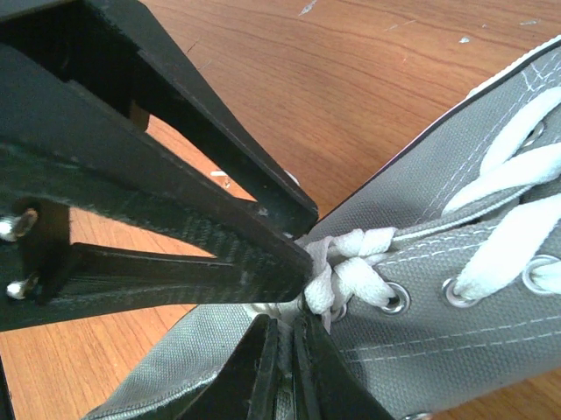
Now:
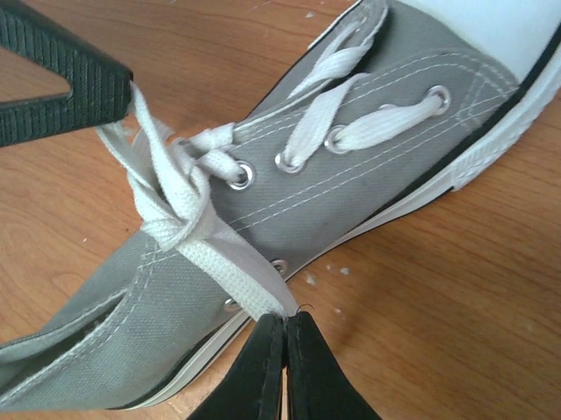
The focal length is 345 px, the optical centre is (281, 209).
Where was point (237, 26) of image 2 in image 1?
[373, 48]
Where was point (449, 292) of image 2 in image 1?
out of view
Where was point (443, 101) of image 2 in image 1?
out of view
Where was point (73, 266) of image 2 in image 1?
hidden
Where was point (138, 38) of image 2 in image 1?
[260, 51]
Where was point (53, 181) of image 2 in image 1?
hidden
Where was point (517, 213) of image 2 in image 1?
out of view
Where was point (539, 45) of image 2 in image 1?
out of view
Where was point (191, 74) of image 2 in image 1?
[312, 99]
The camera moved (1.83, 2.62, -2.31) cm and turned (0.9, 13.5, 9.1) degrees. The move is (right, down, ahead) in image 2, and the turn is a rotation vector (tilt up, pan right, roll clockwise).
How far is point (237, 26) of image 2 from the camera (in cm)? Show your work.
Match in image 1: (373, 48)
Lens distortion: small
Without the rotation = (373, 48) rotated by (-0.9, -13.5, -9.1) degrees = (265, 53)
Disparity in x = 265 - 237 = 28 px
Pixels from centre = 265 - 281 = -16 px
Depth = (focal length * move right - pixels from centre * move ahead) / disparity = (345 * 1.83 - (-16) * (-2.31)) / 28 = (631.35 - 36.96) / 28 = 594.39 / 28 = 21.2 cm
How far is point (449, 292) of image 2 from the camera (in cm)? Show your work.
Match in image 1: out of view, so can't triangulate
Estimated depth ~ 13.2 cm
